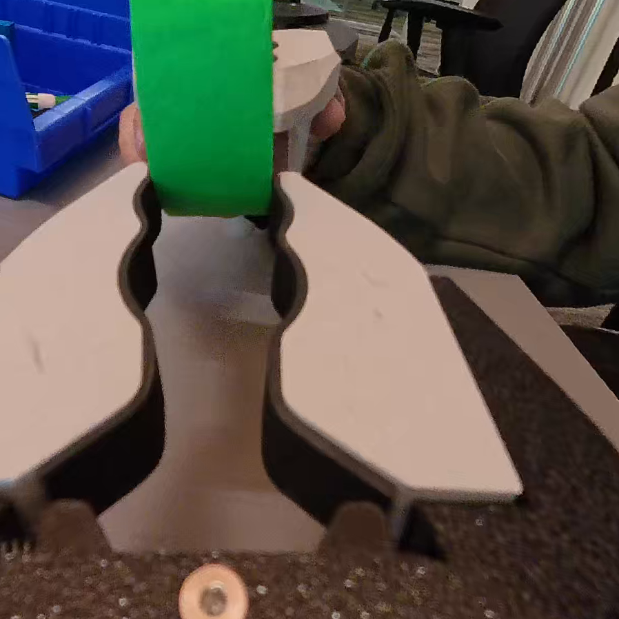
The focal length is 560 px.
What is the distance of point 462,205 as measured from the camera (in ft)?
1.251

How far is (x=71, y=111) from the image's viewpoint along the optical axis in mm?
309

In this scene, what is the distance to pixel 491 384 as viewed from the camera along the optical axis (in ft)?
0.269

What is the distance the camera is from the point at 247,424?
236 millimetres

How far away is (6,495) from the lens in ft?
0.199

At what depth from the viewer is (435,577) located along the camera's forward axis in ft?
0.191

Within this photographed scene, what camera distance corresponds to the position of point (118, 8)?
0.415 metres
